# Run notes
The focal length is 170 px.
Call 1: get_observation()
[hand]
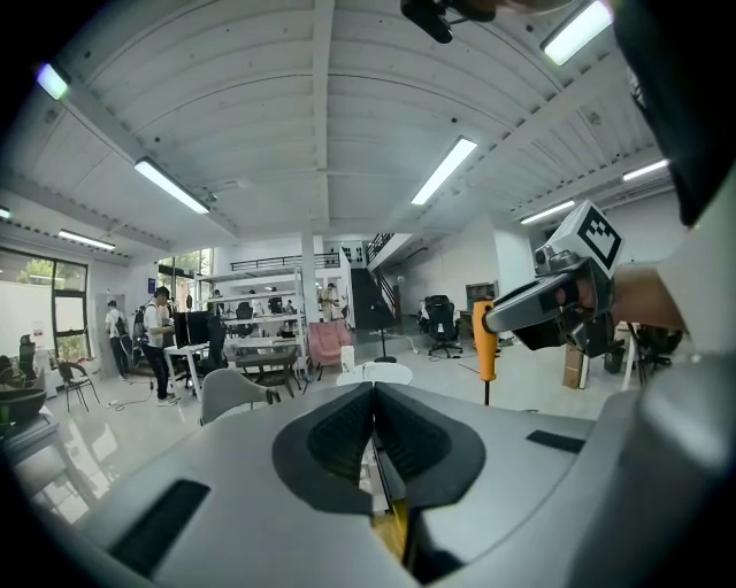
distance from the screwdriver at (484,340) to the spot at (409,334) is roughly 387 centimetres
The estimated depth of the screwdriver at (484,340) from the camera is 17 centimetres.
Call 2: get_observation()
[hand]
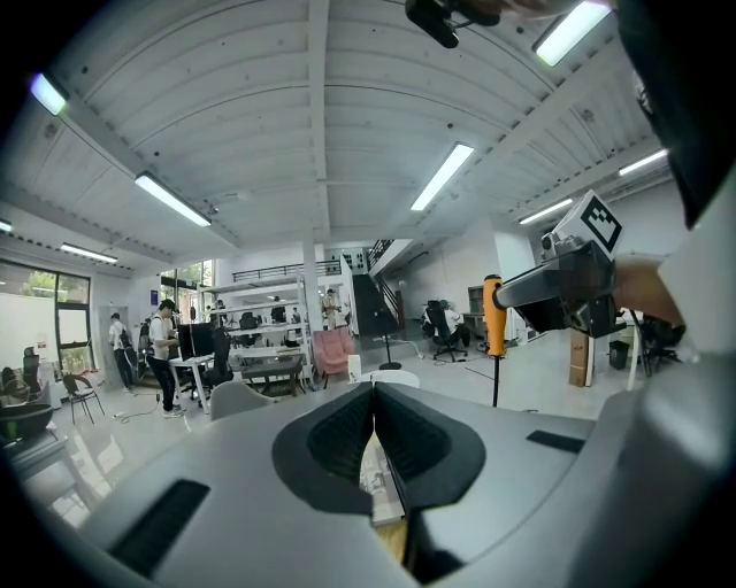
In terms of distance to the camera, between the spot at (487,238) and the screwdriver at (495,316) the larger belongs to the spot at (487,238).
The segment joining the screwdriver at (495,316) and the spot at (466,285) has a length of 453 centimetres.
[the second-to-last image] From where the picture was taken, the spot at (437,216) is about 332 centimetres away.
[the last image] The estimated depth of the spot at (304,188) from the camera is 209 centimetres.
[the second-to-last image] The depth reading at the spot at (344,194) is 255 centimetres.
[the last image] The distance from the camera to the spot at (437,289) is 523 centimetres.
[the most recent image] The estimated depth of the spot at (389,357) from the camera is 309 centimetres.
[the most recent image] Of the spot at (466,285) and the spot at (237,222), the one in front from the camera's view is the spot at (237,222).
